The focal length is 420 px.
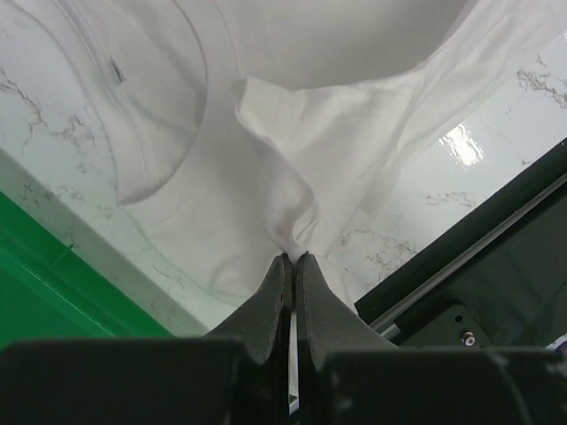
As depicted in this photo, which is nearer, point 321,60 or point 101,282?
point 321,60

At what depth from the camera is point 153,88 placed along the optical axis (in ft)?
0.86

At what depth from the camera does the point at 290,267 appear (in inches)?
5.17

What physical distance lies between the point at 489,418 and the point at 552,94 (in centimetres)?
32.7

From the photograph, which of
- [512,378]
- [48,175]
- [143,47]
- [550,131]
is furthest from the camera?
[550,131]

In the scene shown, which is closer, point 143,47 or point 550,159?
point 143,47

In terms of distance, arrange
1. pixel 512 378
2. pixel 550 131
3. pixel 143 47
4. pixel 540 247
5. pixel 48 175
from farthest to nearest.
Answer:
pixel 540 247 > pixel 550 131 > pixel 48 175 > pixel 143 47 > pixel 512 378

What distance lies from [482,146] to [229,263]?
201 mm

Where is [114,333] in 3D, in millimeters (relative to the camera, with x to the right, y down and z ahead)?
(-99, 71, 249)

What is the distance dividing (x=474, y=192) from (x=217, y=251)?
0.20 meters

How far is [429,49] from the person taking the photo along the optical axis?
0.882 feet

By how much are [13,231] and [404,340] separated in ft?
0.93

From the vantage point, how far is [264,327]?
0.277 ft

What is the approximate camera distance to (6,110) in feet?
0.85

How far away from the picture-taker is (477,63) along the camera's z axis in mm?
266

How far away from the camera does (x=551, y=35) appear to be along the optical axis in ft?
0.89

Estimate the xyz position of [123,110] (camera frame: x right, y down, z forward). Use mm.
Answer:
(-100, -64, 264)

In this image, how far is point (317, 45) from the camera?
0.26 m

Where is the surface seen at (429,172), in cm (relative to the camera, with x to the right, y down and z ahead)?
(10.5, -2.9, 29.8)

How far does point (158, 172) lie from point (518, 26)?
0.25 meters

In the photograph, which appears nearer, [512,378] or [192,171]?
[512,378]

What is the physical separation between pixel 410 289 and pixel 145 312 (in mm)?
207

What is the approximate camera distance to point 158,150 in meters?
0.27
